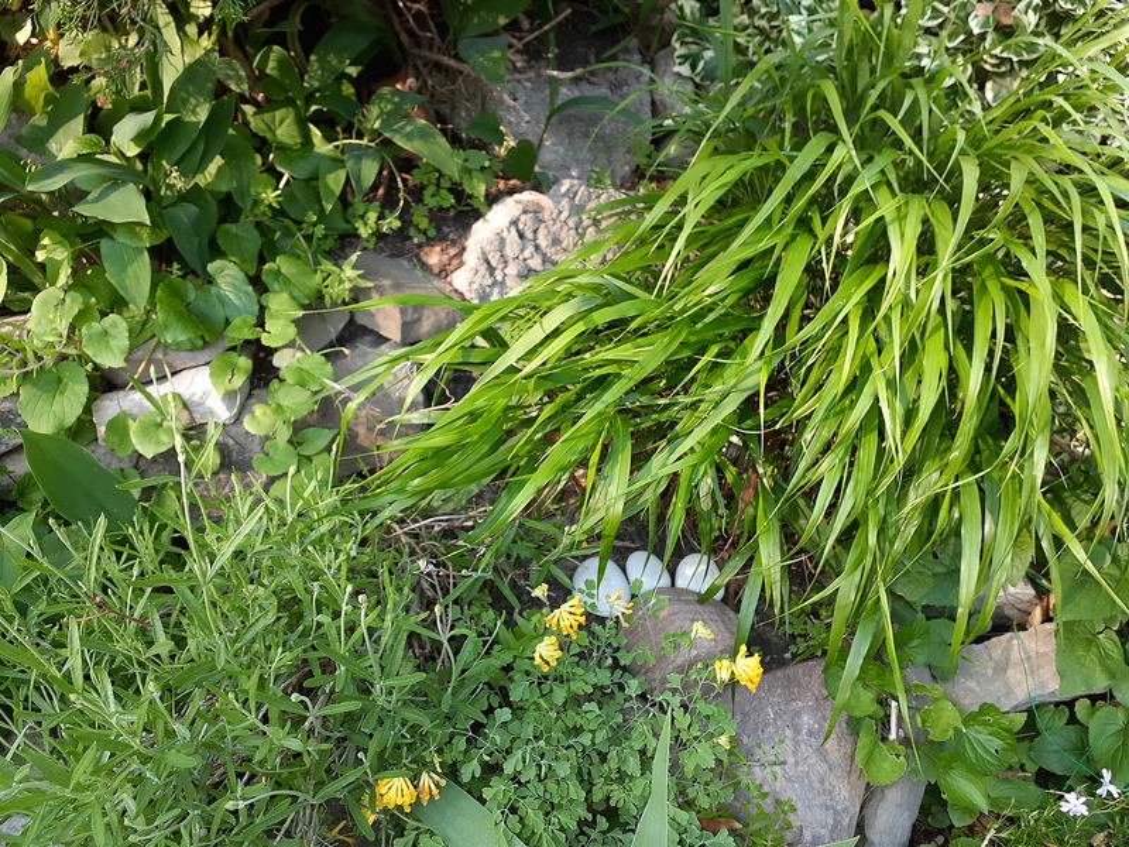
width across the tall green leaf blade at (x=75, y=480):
4.5 cm
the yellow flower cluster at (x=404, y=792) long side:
5.1 cm
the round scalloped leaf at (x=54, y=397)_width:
6.1 cm
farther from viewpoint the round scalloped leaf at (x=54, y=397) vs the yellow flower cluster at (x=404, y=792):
the round scalloped leaf
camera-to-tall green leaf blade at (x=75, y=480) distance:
91.7 cm
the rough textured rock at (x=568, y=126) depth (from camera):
118.5 cm
